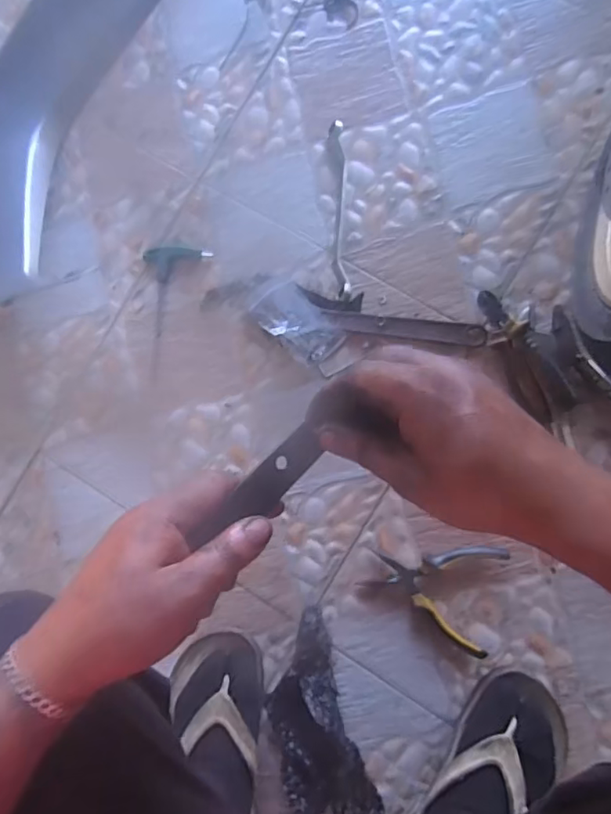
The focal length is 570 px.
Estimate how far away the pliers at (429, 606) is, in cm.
64.3
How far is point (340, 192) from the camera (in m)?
0.673
